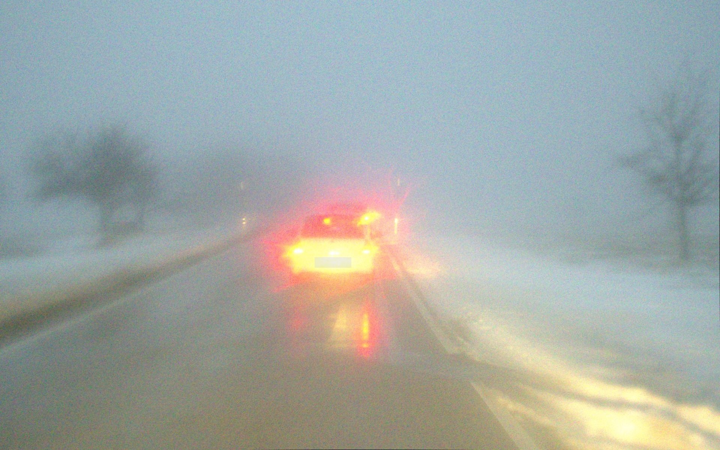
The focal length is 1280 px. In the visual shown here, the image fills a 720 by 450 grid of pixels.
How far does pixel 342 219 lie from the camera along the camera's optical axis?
2411 cm

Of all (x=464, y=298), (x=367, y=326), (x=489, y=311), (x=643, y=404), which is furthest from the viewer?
(x=367, y=326)

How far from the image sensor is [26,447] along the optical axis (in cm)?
804

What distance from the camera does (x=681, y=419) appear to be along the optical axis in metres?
9.01

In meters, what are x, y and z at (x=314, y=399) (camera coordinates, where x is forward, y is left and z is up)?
(9.93, 0.33, -1.38)

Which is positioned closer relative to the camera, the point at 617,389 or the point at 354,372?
the point at 617,389

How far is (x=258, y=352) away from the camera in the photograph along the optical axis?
1332cm

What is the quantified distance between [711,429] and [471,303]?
11.7m

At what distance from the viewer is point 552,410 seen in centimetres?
967

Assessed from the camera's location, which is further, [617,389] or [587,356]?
[587,356]

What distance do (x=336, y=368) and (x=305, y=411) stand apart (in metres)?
2.34

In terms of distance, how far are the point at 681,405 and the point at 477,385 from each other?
7.25 ft

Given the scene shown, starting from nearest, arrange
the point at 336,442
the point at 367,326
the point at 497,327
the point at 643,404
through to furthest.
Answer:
1. the point at 336,442
2. the point at 643,404
3. the point at 497,327
4. the point at 367,326

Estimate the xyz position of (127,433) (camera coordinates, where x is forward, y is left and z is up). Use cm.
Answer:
(845, 151, -139)

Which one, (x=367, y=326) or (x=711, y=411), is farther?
(x=367, y=326)

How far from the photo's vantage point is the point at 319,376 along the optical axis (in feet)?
37.5

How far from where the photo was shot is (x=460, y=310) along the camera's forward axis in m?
19.2

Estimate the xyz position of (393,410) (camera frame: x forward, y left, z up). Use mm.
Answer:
(9563, -264, -1405)

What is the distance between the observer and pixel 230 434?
8.53 metres

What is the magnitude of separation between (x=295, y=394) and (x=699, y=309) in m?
12.8

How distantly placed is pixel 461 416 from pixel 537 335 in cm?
522

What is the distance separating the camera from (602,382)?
10322 millimetres

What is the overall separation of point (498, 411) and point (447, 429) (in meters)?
0.95
